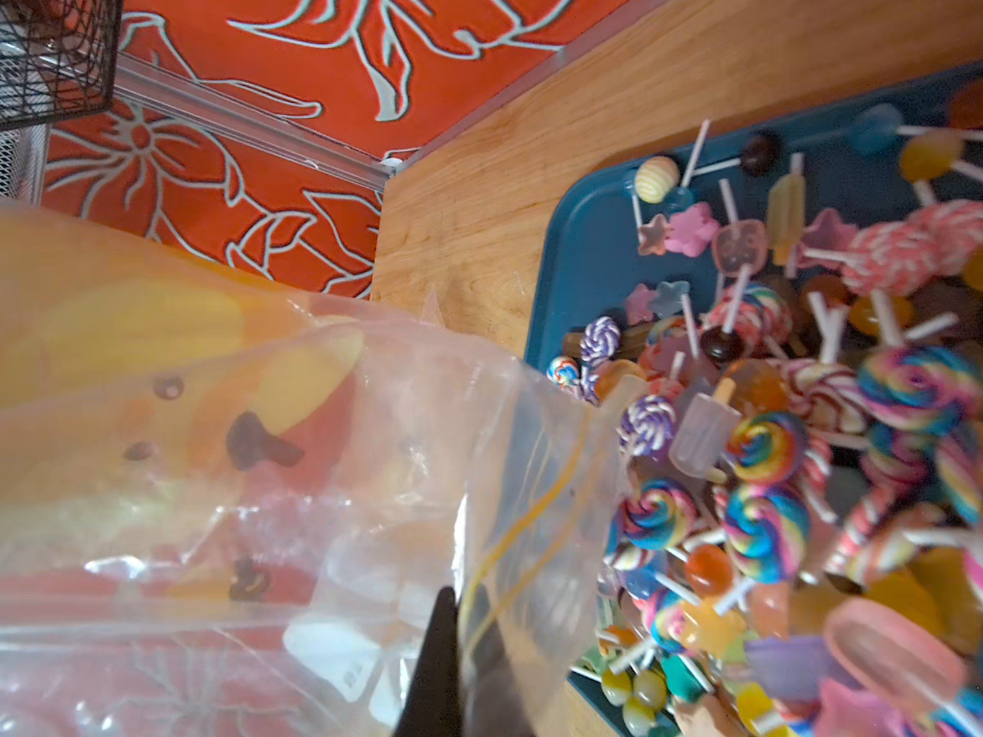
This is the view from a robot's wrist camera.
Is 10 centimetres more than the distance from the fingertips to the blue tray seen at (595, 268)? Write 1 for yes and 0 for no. 0
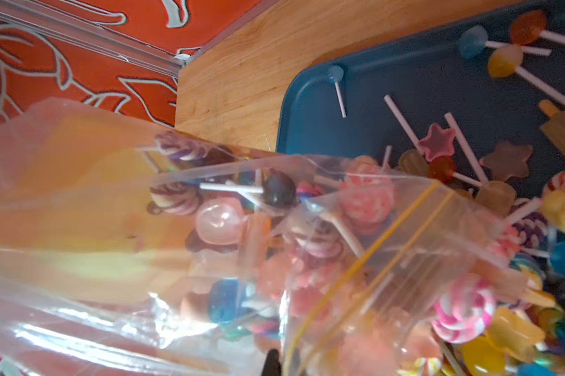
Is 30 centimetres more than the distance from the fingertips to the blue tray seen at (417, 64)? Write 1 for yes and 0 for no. 1
